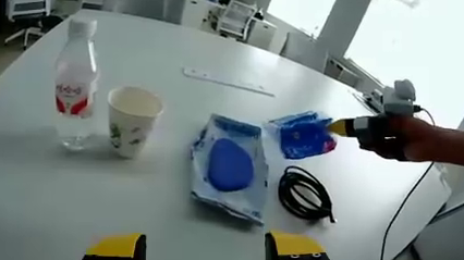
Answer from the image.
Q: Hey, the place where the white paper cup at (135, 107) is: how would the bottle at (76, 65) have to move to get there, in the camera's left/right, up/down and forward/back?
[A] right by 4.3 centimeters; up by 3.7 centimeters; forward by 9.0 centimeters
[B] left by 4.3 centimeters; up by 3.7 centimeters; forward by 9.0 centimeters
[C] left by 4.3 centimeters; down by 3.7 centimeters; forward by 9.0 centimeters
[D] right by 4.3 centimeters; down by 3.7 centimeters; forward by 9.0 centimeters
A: [D]
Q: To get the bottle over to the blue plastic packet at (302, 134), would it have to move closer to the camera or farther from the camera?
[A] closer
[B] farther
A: [B]
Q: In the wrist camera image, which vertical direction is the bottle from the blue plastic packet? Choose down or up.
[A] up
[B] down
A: [A]
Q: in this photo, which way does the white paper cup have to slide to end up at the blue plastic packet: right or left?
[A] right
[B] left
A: [A]
